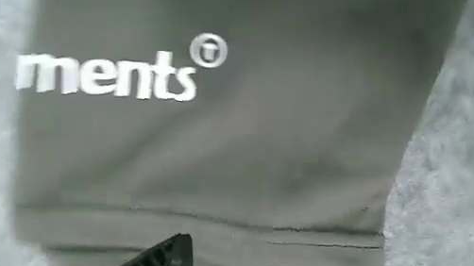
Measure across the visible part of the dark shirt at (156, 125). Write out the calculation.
Real span ≈ 17.8 cm
Endpoints: (17, 125), (416, 125)
Span in pixels = 416 - 17 = 399 px
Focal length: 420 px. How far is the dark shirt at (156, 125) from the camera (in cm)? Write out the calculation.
Depth = focal length × real span / span in pixels = 420 × 17.8 / 399 = 18.7 cm
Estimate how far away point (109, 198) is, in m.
0.20
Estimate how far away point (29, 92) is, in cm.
19.0
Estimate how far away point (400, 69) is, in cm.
17.5
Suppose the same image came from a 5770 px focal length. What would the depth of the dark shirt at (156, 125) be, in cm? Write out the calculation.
Depth = focal length × real span / span in pixels = 5770 × 17.8 / 399 = 257.4 cm
